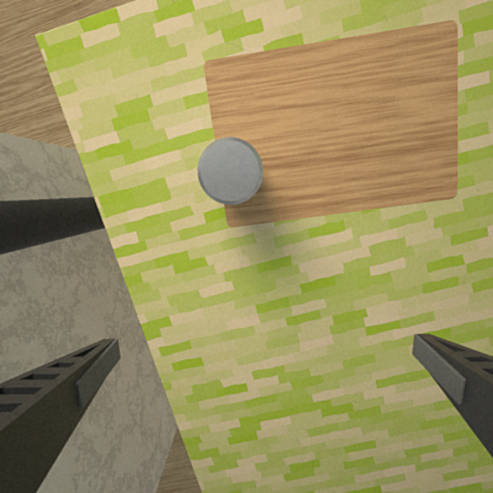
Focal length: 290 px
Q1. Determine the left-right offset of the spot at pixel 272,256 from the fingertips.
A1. 0.024 m right

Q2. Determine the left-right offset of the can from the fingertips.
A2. 0.027 m left

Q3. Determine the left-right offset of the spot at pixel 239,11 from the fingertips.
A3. 0.024 m left

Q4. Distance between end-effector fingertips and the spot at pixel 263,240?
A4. about 0.323 m

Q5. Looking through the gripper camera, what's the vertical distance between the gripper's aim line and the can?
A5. 0.068 m up

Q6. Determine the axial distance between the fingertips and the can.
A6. about 0.202 m

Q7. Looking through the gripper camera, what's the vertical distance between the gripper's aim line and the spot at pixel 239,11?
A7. 0.270 m up

